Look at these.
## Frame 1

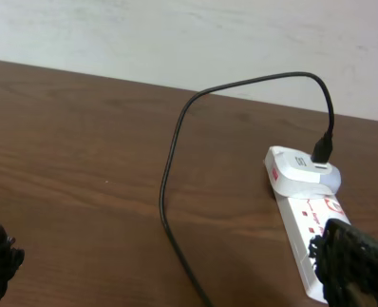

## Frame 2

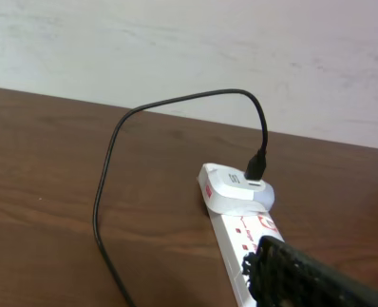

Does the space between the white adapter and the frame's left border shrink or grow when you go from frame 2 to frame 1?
grow

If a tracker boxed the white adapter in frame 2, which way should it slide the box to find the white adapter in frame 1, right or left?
right

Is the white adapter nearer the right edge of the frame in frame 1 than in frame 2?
yes

